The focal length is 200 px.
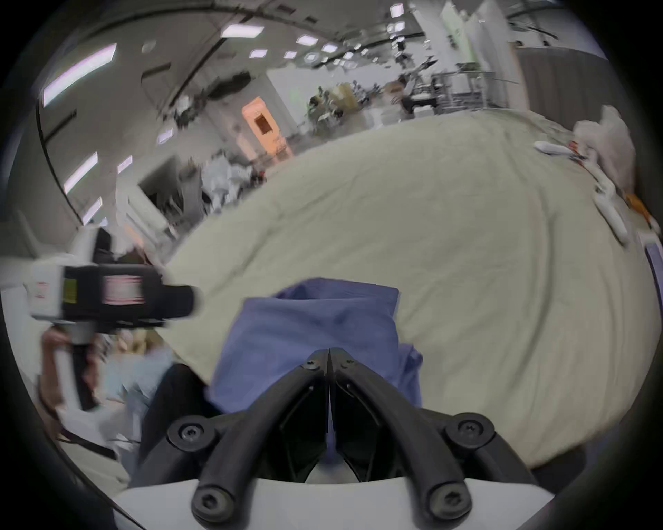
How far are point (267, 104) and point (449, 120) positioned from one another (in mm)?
7555

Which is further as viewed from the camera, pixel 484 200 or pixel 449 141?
pixel 449 141

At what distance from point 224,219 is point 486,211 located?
935 mm

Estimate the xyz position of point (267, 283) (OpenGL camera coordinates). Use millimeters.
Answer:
(-110, -30, -326)

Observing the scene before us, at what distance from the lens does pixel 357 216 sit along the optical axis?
0.345 metres

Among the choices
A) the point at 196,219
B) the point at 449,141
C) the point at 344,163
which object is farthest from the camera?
the point at 196,219

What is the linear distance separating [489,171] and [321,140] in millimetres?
4642

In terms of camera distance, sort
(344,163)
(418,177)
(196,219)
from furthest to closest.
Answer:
(196,219) → (344,163) → (418,177)

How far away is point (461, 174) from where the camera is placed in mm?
301

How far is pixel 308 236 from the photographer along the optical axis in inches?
14.51

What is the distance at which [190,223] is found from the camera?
53.52 inches

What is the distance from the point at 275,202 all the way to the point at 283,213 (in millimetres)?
131

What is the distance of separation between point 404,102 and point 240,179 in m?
3.688

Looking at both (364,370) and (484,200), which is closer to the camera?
(364,370)

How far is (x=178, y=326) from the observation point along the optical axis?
37.5 centimetres

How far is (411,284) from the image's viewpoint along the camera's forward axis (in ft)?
0.699

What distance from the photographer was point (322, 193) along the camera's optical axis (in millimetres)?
476

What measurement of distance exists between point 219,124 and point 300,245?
28.075 ft

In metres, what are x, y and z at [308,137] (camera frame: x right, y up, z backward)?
(-0.725, 3.925, -5.176)

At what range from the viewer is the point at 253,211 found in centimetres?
64.3

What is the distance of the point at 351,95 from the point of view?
519.0 cm

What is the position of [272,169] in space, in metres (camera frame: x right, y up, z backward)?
(-0.358, 0.582, -1.072)

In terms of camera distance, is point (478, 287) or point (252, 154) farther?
point (252, 154)
